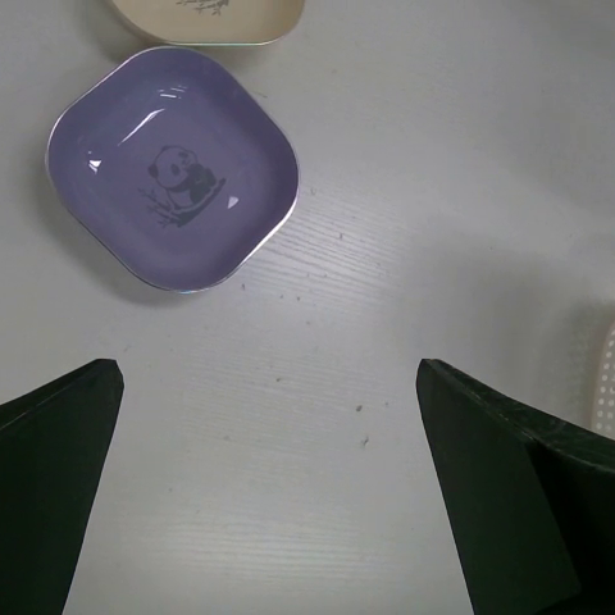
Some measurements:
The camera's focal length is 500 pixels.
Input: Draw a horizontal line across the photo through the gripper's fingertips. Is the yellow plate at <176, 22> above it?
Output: yes
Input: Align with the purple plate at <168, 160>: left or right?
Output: left
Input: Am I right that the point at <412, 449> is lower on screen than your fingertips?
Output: yes
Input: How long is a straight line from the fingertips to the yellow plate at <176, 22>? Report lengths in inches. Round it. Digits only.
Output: 12
